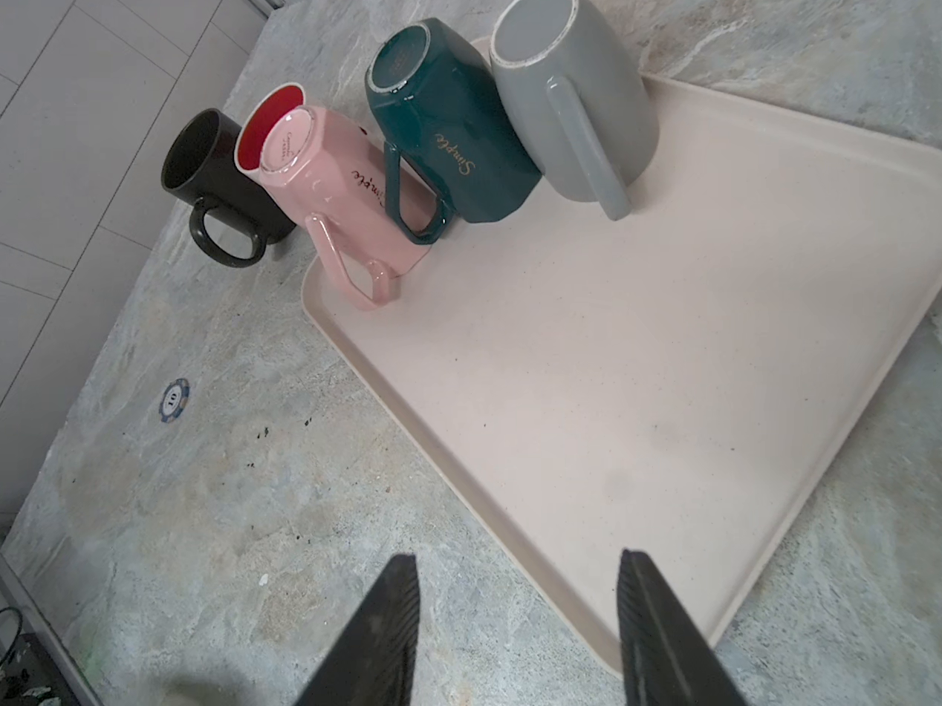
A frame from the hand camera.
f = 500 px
Query: Tell me if the grey mug at (563, 68) would slide into a 14 cm opening without touching the sides. Reply YES or NO.
Result: YES.
Query: which of the dark green mug at (434, 99) and the black mug at (201, 177) does the camera see from farther away
Tell me briefly.
Result: The black mug.
Query: distance from camera to the tray? Tell me briefly.
Result: Its depth is about 27.5 cm.
